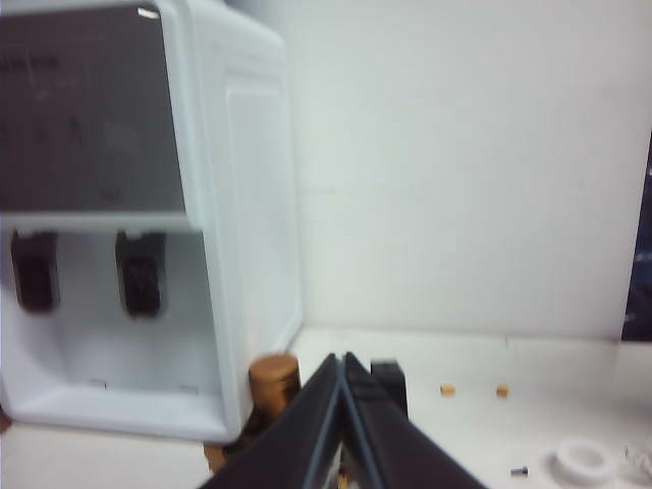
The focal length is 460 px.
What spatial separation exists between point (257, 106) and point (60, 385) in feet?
1.168

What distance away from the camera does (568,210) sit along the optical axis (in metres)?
0.550

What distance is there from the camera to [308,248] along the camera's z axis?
0.620m

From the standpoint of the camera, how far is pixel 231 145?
39.1cm

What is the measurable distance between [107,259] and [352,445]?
413mm

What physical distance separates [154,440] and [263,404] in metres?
0.108

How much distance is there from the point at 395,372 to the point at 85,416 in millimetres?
302

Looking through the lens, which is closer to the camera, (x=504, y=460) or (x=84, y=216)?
(x=84, y=216)

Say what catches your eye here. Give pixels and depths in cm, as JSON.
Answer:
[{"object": "small copper-brown cylinder", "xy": [273, 374], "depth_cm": 42.4}]

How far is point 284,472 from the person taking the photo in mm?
65

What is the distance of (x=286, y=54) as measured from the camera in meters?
0.540

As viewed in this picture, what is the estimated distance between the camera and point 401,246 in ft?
1.962

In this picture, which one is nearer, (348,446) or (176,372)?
(348,446)

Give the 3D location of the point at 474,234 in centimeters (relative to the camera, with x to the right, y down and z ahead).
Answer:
(17.7, -1.1, 57.7)

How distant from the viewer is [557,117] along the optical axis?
20.63 inches

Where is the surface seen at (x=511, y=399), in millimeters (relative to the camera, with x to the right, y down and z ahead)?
(184, 160, 476)

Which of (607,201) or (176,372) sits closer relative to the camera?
(176,372)

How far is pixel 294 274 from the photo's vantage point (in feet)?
1.913
